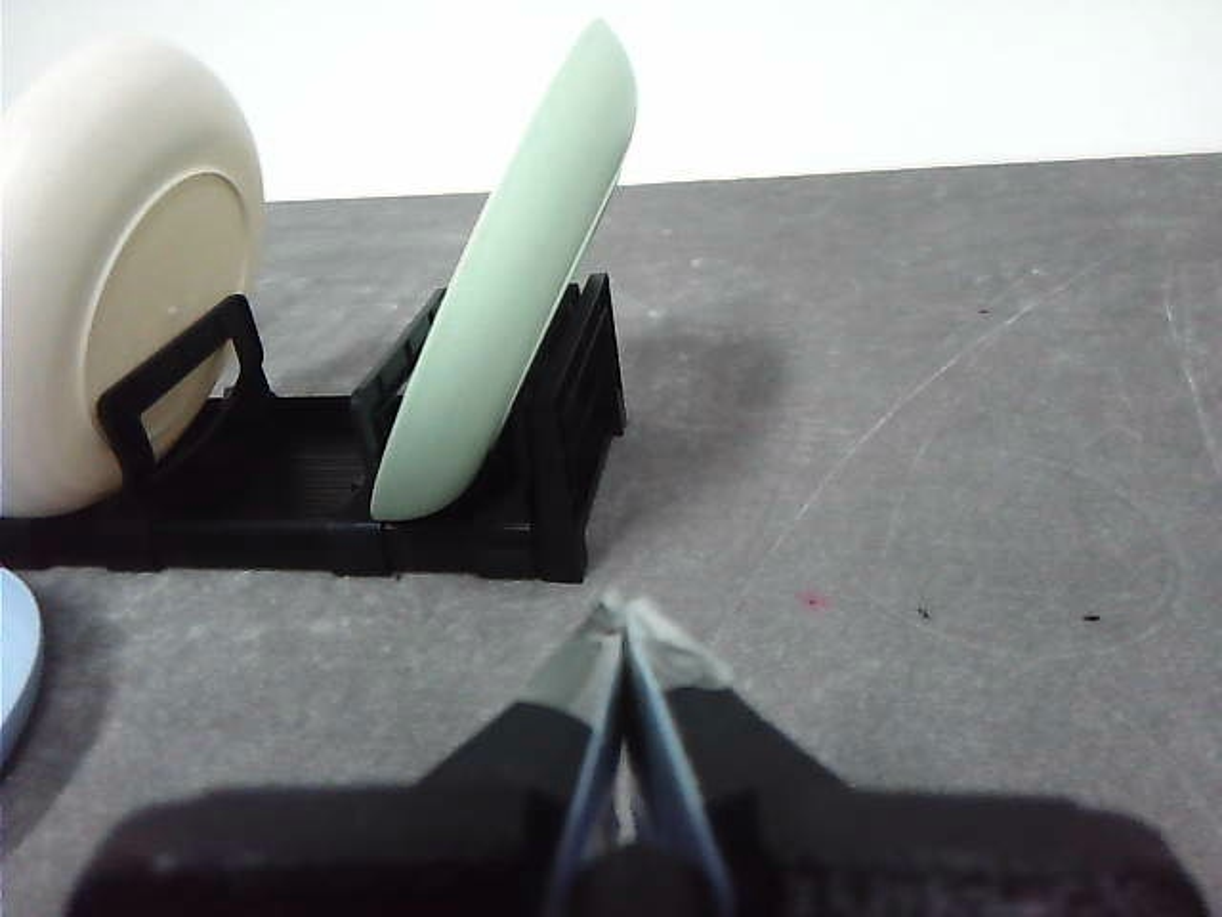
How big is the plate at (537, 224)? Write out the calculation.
Actual size ≈ 17.2 cm
Edge pixels: (399, 518), (619, 45)
Size in the image = √((619 - 399)² + (518 - 45)²) = 522 px
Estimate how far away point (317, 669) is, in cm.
30.0
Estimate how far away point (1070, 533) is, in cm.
31.8
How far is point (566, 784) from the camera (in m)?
0.079
